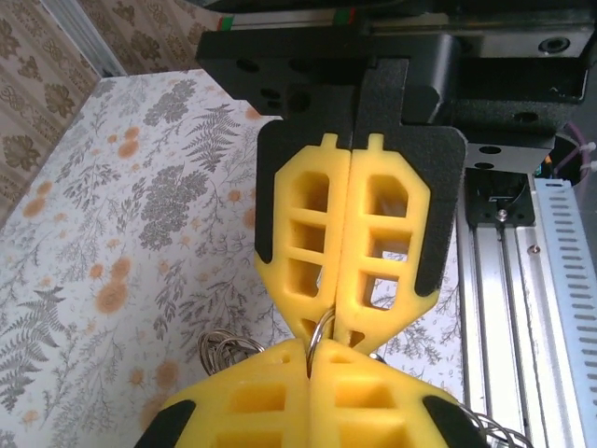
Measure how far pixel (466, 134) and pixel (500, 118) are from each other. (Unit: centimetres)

1.2

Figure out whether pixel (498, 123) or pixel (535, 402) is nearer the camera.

pixel (498, 123)

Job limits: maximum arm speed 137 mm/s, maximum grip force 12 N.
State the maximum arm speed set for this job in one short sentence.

The maximum arm speed is 137 mm/s.

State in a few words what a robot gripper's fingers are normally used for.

Grasping and holding objects

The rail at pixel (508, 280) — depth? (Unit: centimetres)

38.9

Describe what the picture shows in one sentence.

Yellow gripper fingers with black mounts meet around a thin metal wire or ring above a white surface with a floral pattern, with metal rails on the right.

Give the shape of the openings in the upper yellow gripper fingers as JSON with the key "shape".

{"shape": "roughly rectangular"}

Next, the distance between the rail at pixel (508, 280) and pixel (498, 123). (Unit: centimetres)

33.5

